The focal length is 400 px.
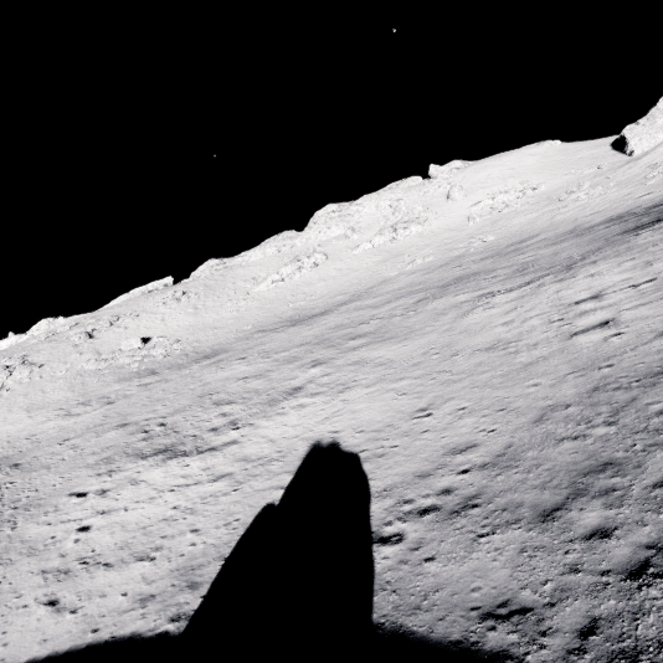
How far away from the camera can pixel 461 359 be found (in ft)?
60.5

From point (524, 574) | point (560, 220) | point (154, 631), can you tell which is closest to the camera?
point (524, 574)

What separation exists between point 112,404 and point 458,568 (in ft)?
108

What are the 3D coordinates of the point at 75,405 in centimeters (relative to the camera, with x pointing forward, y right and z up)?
(3717, -2319, -682)

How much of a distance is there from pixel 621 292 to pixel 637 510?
12.6m

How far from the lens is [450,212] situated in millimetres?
61595

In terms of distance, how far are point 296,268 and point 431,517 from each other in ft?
171

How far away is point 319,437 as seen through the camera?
17.5 metres

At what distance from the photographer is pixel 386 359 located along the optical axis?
2261 centimetres

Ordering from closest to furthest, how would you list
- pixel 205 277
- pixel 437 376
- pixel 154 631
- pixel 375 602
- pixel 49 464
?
1. pixel 375 602
2. pixel 154 631
3. pixel 437 376
4. pixel 49 464
5. pixel 205 277

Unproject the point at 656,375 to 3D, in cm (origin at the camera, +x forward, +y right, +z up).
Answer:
(1062, 915, -124)

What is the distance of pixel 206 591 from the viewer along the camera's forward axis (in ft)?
35.9

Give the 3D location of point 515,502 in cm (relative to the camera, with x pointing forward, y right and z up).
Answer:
(906, 444, -409)

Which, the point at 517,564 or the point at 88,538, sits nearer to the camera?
the point at 517,564

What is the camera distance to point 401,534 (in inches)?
394

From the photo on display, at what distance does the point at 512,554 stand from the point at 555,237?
35300 millimetres

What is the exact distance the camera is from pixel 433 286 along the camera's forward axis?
35127mm

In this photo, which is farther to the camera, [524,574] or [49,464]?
[49,464]

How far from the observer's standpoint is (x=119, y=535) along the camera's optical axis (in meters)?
15.6

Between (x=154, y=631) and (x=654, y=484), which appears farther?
(x=154, y=631)

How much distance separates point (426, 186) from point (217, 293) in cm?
4167

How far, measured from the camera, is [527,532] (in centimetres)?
807

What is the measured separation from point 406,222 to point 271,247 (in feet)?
84.4
